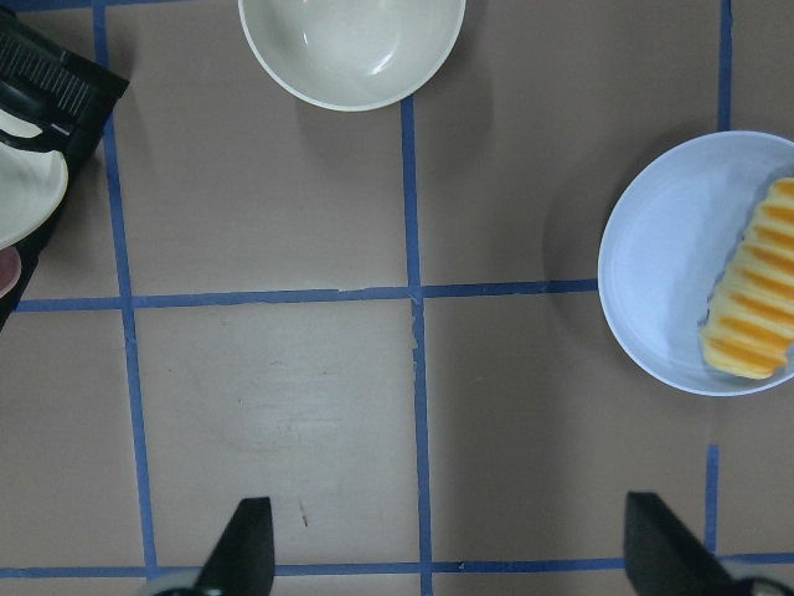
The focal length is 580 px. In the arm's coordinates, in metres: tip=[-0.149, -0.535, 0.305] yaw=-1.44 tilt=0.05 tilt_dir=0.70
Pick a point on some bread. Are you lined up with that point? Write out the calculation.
Bread: at (757, 318)
Where the gripper would land: (428, 341)
Gap right in the picture: about 0.241 m
Gap up in the picture: about 0.020 m
Picture right, in the arm's axes = (cos(yaw), sin(yaw)) = (cos(-1.44), sin(-1.44)) = (0.130, -0.991)
Picture up, in the arm's axes = (-sin(yaw), cos(yaw)) = (0.991, 0.130)
Move = gap right * picture right + gap up * picture up = 0.241 * (0.130, -0.991) + 0.020 * (0.991, 0.130) = (0.051, -0.236) m
Target = tip + move = (-0.149, -0.535) + (0.051, -0.236) = (-0.098, -0.771) m
Distance to move = sqrt(0.051^2 + (-0.236)^2) = 0.241 m
Lined up (within 0.02 m)? 0.241 >= 0.02, so no
